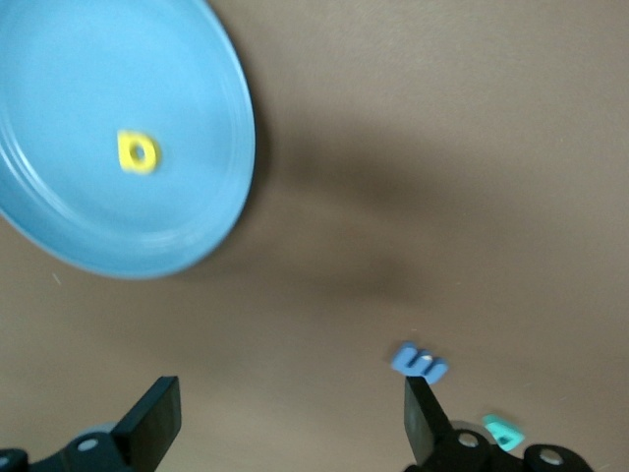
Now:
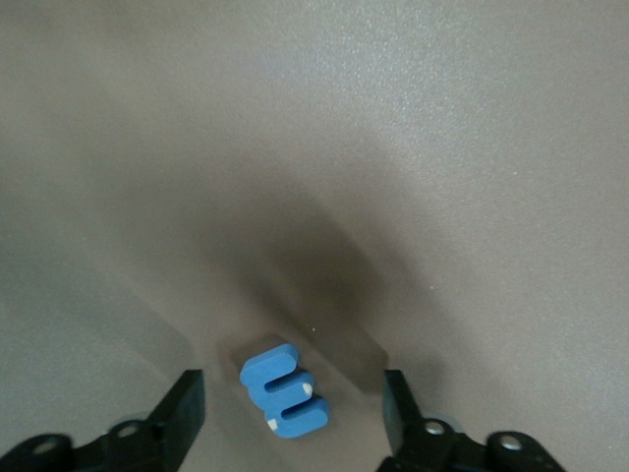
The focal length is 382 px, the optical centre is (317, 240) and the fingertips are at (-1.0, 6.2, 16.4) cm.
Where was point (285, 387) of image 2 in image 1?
[417, 363]
